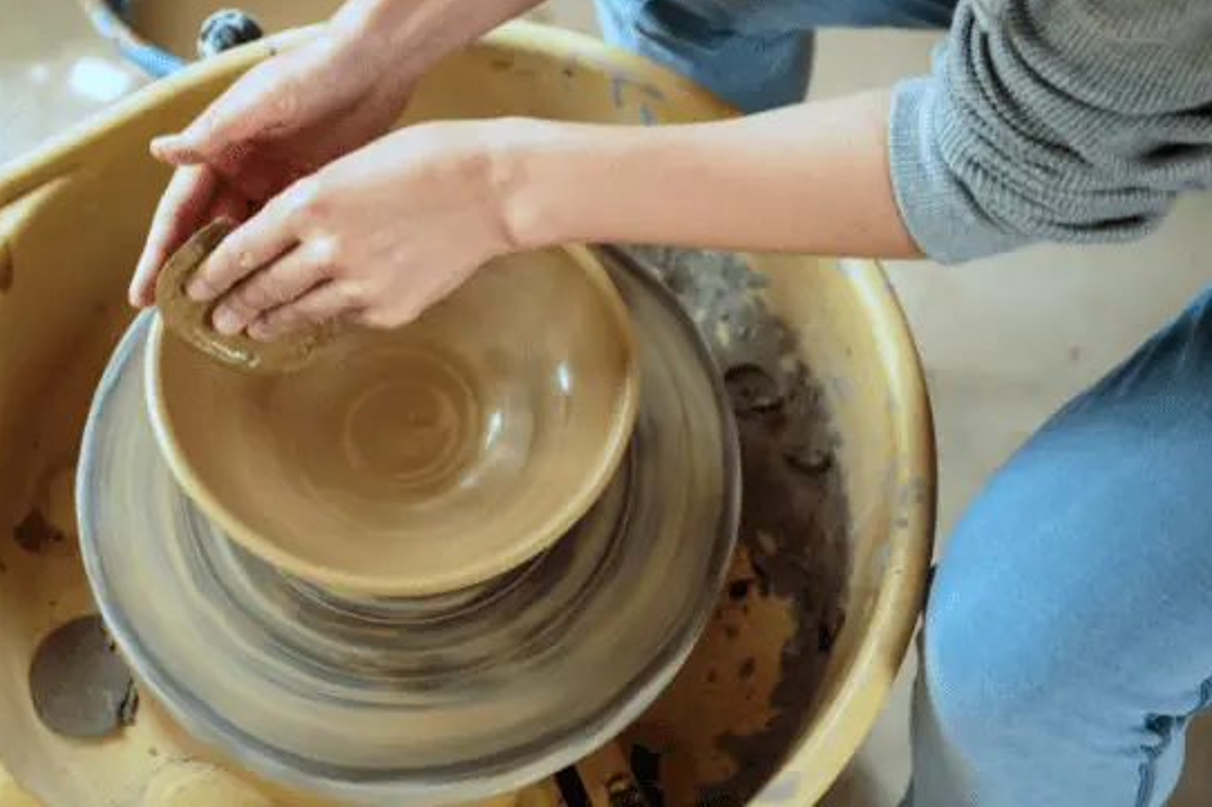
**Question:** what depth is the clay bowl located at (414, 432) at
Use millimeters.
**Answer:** around 904 mm

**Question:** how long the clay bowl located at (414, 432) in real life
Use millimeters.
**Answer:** around 202 mm

